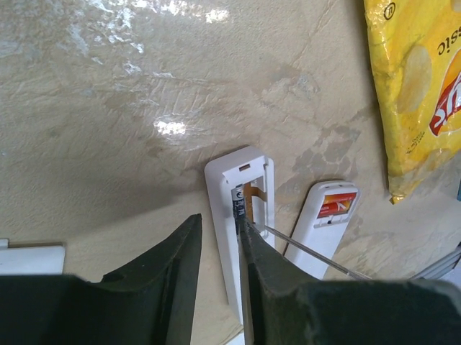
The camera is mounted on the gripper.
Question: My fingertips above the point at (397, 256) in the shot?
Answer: Yes.

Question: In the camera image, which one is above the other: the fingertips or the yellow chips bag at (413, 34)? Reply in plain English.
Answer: In the camera image, the yellow chips bag at (413, 34) is above the fingertips.

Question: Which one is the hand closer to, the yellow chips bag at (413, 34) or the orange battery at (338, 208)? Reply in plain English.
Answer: Checking the yellow chips bag at (413, 34) against the orange battery at (338, 208), the one nearer my gripper is the orange battery.

